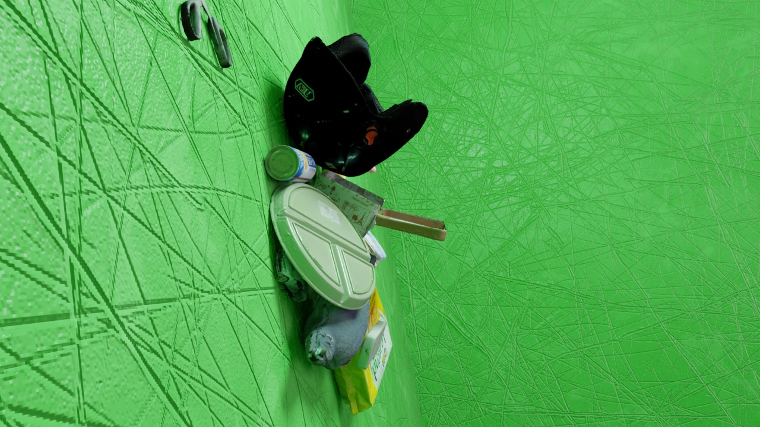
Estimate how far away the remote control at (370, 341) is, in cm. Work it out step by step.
Opposite edges: (382, 320), (360, 368)
Actual span parallel to the image plane ≈ 9.3 cm
Span in pixels = √((382 - 360)² + (368 - 320)²) = 53 px
Focal length ≈ 540 px
Depth = focal length × actual span / span in pixels = 540 × 9.3 / 53 = 94.8 cm
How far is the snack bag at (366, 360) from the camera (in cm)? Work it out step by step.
Opposite edges: (378, 292), (343, 399)
Actual span parallel to the image plane ≈ 22.5 cm
Span in pixels = √((378 - 343)² + (399 - 292)²) = 113 px
Depth = focal length × actual span / span in pixels = 540 × 22.5 / 113 = 107.5 cm
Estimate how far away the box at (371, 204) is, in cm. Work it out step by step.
Opposite edges: (312, 181), (443, 241)
Actual span parallel to the image plane ≈ 27.7 cm
Span in pixels = √((443 - 312)² + (241 - 181)²) = 144 px
Depth = focal length × actual span / span in pixels = 540 × 27.7 / 144 = 103.9 cm
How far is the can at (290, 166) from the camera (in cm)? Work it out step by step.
Opposite edges: (264, 164), (316, 164)
Actual span parallel to the image plane ≈ 8.2 cm
Span in pixels = 316 - 264 = 52 px
Depth = focal length × actual span / span in pixels = 540 × 8.2 / 52 = 85.2 cm
